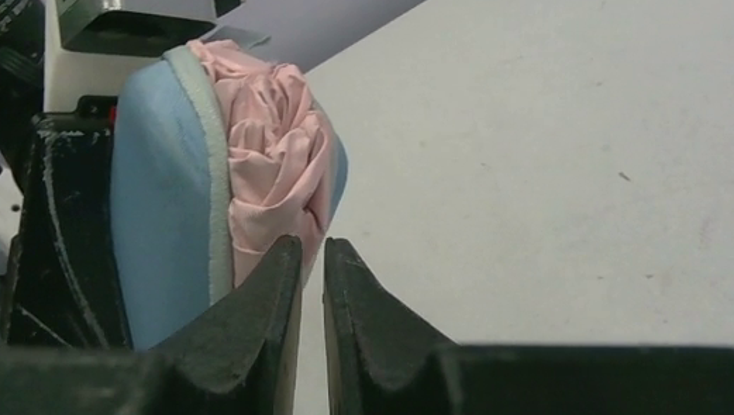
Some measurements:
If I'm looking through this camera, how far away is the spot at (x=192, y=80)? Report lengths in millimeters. 162 millimeters
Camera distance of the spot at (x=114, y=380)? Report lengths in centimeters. 3.3 centimeters
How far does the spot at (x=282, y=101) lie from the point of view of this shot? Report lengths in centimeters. 16.7 centimeters
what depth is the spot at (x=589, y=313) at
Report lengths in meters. 0.468 meters
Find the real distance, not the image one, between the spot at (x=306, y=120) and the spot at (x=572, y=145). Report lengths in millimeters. 458 millimeters
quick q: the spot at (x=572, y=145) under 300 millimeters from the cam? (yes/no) No
